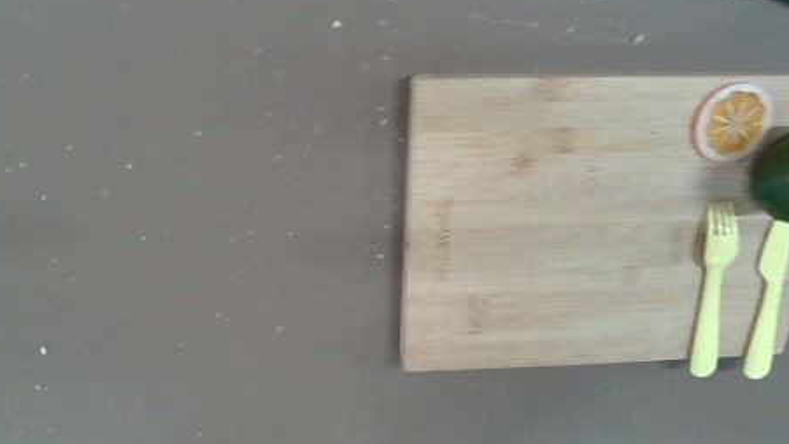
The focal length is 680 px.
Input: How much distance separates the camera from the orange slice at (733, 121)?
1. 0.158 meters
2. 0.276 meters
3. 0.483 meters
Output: 3. 0.483 meters
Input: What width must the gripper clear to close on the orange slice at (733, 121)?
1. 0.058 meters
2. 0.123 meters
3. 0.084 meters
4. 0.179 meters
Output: 1. 0.058 meters
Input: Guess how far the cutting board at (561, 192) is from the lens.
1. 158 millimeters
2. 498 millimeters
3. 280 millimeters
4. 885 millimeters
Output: 2. 498 millimeters
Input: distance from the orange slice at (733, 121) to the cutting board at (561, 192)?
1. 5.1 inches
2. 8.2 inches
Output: 1. 5.1 inches
